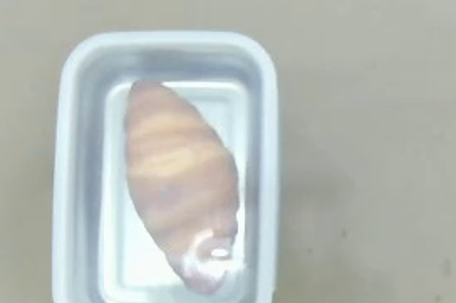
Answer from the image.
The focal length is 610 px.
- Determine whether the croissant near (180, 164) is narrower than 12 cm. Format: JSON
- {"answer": true}
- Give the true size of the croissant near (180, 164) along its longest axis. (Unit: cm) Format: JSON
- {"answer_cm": 12.5}
